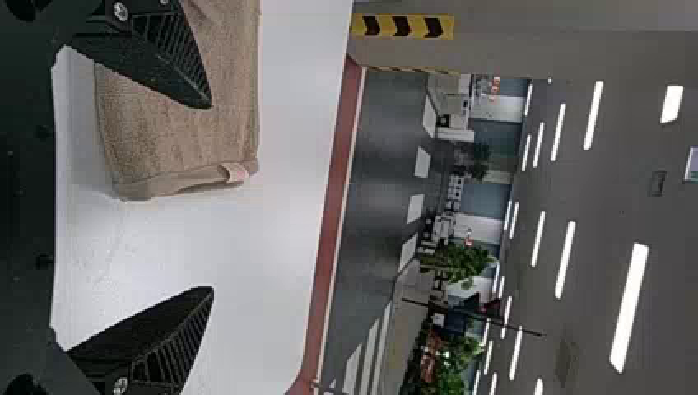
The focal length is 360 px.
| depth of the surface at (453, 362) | 11.10 m |
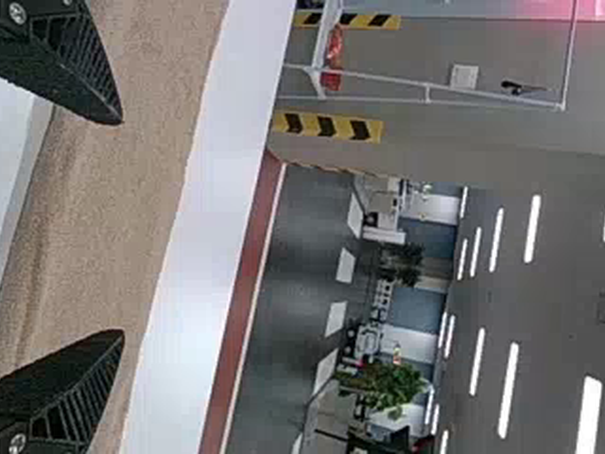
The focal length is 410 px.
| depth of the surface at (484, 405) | 6.72 m |
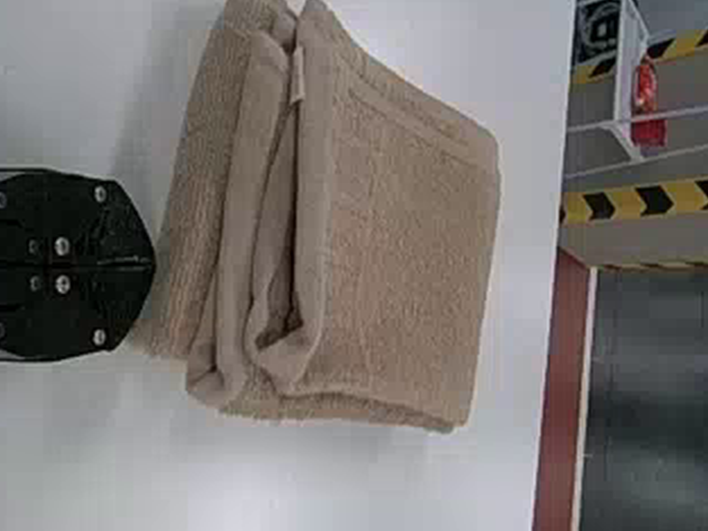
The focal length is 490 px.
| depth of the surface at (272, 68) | 0.20 m |
